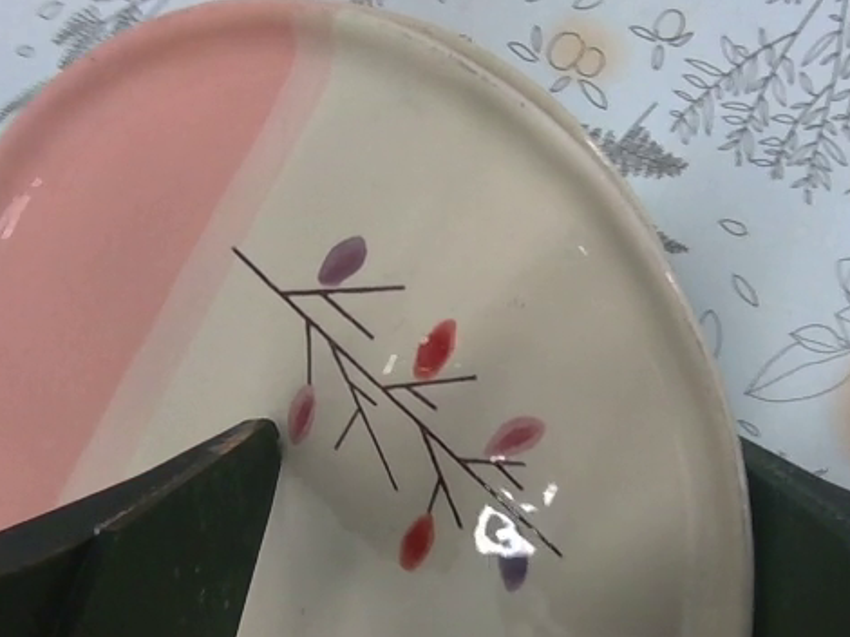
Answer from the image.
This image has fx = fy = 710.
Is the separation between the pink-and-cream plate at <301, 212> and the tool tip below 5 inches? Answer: yes
